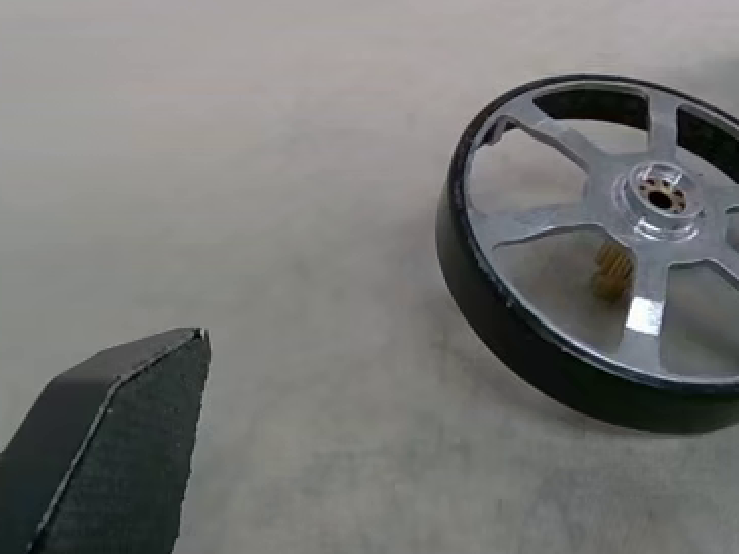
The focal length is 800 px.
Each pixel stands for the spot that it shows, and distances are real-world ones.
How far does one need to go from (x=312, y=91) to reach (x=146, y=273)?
0.08 meters

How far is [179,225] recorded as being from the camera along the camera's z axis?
174 millimetres

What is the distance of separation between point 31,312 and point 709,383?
0.12 m

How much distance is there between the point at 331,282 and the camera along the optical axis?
15.7 centimetres

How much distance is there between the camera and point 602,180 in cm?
13.4

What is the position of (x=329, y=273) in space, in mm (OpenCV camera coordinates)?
(-8, 0, 159)

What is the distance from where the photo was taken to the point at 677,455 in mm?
123

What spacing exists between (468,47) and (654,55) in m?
0.05

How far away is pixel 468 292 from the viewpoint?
0.13 metres

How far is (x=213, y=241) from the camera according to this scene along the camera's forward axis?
0.17 metres

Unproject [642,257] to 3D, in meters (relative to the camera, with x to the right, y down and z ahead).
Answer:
(0.044, -0.003, 0.126)

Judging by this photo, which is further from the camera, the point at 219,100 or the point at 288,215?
the point at 219,100

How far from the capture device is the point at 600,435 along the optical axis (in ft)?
0.42

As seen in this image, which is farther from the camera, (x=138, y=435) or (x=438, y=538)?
(x=438, y=538)

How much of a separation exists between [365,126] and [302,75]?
0.04 m

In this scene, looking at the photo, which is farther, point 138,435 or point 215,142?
point 215,142

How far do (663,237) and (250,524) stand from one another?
79mm

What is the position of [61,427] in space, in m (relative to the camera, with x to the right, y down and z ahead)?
(-0.027, 0.013, 0.069)

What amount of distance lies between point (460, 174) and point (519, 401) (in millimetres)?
39

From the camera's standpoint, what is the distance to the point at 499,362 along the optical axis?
14.0 cm

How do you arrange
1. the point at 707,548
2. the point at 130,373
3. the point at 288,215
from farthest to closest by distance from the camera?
the point at 288,215 > the point at 707,548 > the point at 130,373

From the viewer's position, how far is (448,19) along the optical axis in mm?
255

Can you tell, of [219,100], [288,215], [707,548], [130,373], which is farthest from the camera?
[219,100]
